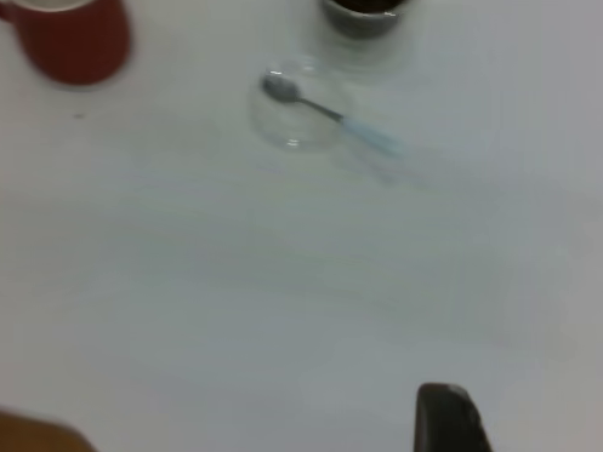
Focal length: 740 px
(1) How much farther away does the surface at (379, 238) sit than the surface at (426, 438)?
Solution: 18.3 inches
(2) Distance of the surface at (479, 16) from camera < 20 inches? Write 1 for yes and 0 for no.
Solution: 0
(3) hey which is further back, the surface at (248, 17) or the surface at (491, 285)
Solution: the surface at (248, 17)
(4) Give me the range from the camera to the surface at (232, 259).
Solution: 21.8 inches
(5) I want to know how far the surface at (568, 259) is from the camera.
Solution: 22.5 inches
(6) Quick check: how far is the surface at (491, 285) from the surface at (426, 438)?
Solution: 18.5 inches
